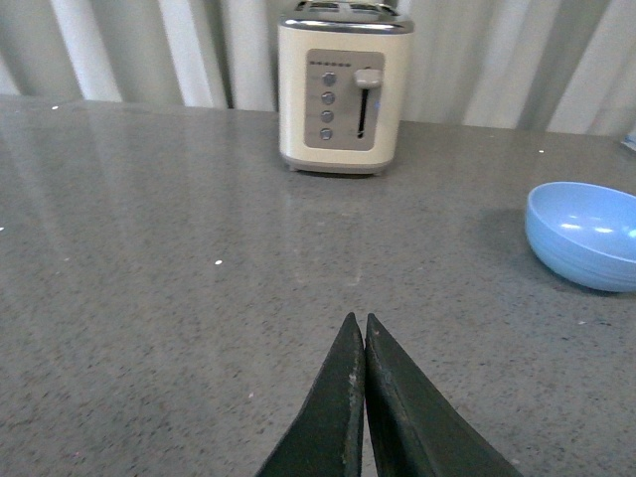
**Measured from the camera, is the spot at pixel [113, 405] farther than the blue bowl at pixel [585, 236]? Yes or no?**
no

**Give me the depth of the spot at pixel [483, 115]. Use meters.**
0.707 m

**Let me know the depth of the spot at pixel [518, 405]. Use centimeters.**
25.1 cm

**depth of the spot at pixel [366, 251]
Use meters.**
0.387 m

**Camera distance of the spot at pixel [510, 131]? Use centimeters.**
71.2 cm

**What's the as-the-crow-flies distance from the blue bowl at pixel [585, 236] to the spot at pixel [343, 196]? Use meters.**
0.261 m

